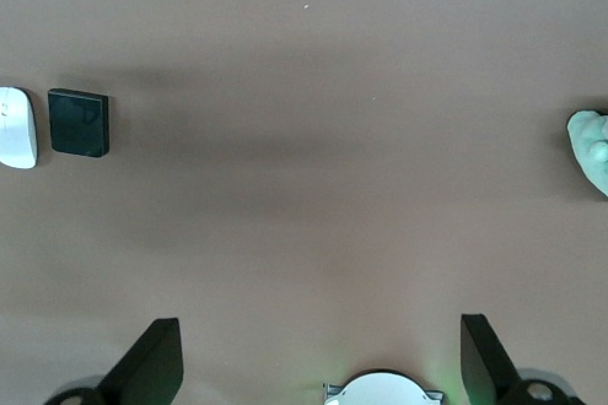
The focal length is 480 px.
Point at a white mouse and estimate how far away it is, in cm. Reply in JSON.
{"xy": [7, 107], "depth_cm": 61.1}
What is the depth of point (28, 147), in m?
0.63
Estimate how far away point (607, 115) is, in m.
0.55
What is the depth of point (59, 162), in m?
0.66
